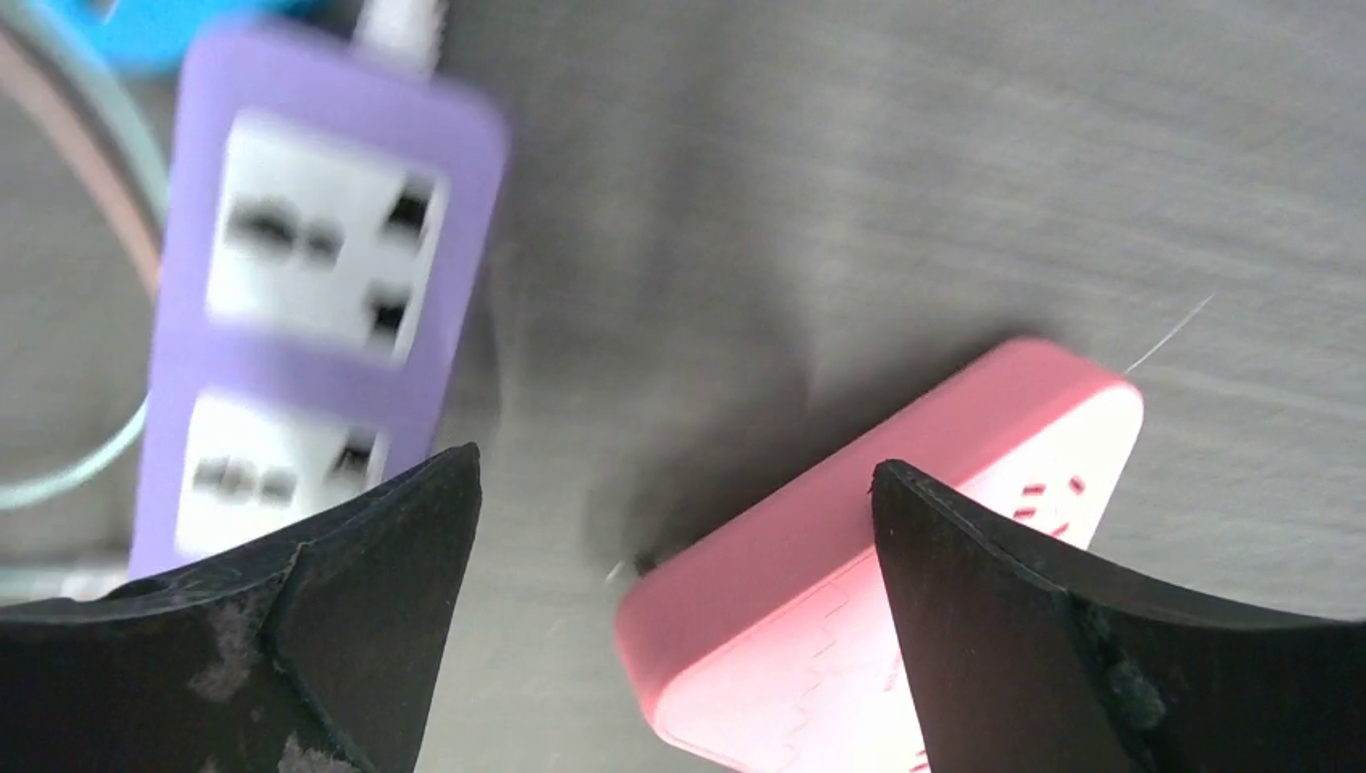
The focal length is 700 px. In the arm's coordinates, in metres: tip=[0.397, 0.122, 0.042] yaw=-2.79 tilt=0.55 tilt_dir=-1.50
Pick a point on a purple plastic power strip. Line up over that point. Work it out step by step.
Purple plastic power strip: at (253, 363)
Going straight down, the gripper lands at: (655, 415)
Error right in the picture ≈ -0.077 m
Error up in the picture ≈ 0.029 m
Picture right, in the arm's axes = (cos(yaw), sin(yaw)) = (cos(-2.79), sin(-2.79)) = (-0.939, -0.344)
Picture up, in the arm's axes = (-sin(yaw), cos(yaw)) = (0.344, -0.939)
Move = error right * picture right + error up * picture up = -0.077 * (-0.939, -0.344) + 0.029 * (0.344, -0.939) = (0.082, -0.001) m
Goal = tip + move = (0.397, 0.122) + (0.082, -0.001) = (0.479, 0.121) m
Length of the move = sqrt(0.082^2 + (-0.001)^2) = 0.082 m
Lined up to begin with (within 0.02 m)? 0.082 >= 0.02, so no
